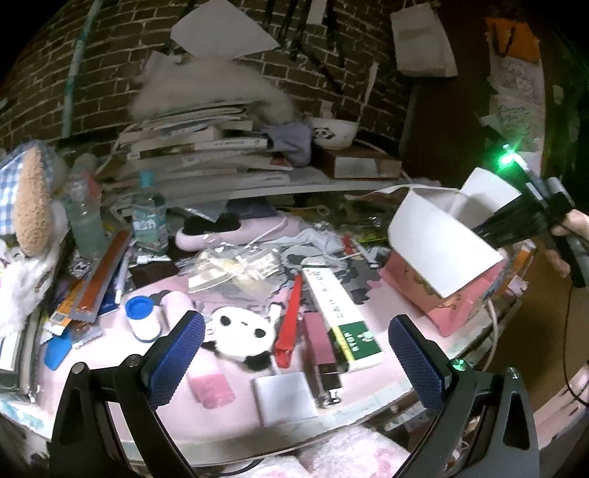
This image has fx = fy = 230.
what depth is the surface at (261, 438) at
12.0 cm
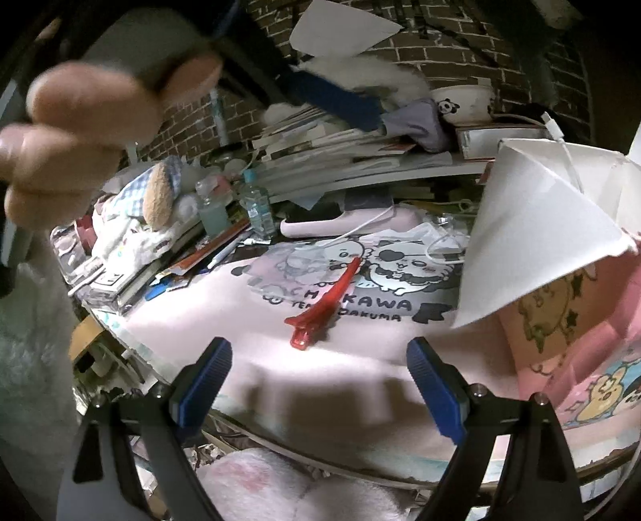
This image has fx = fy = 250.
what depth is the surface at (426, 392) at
8.8 cm
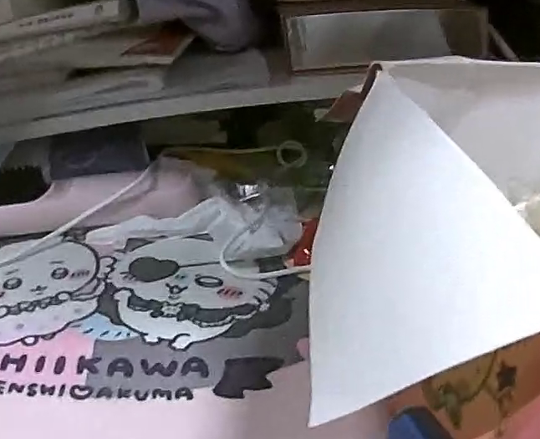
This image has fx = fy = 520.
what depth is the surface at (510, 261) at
10.2 cm
